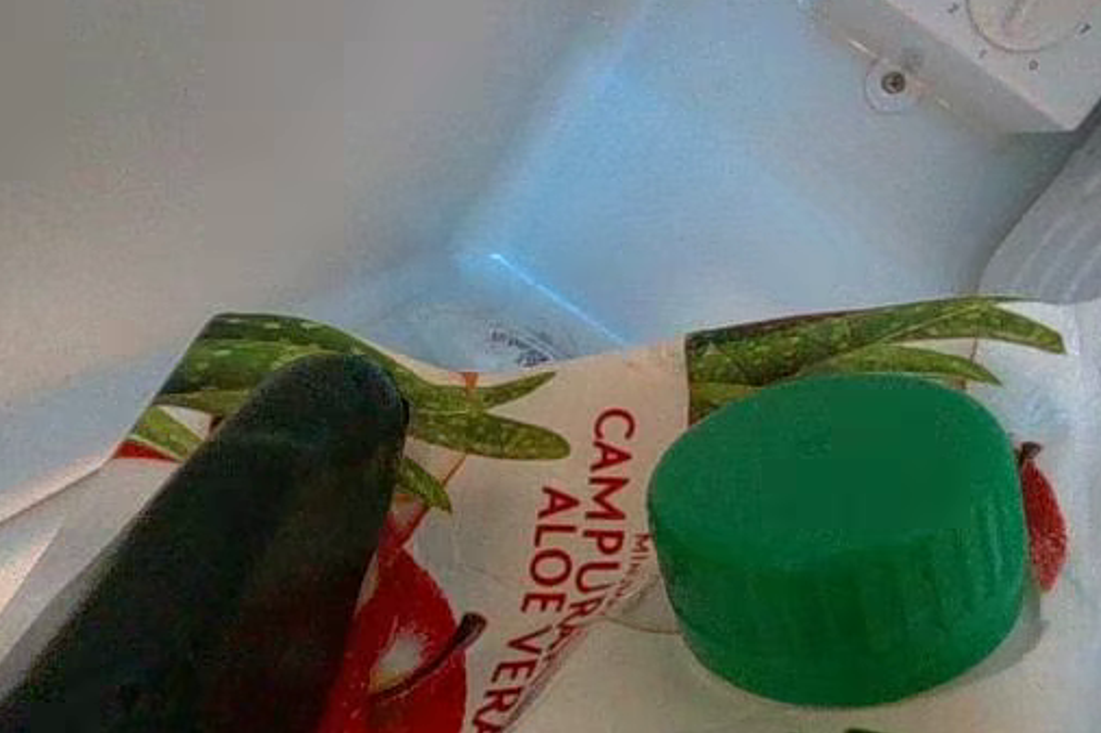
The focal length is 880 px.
From the camera's viewpoint, should the green screw cap at 843,538 be moved left or right to close the sideways gap to the white juice pouch?
Answer:
Left.
Which way do you tap the white juice pouch, left or right in this view, to close the gap between it and the green screw cap at 843,538?
Answer:
Right.
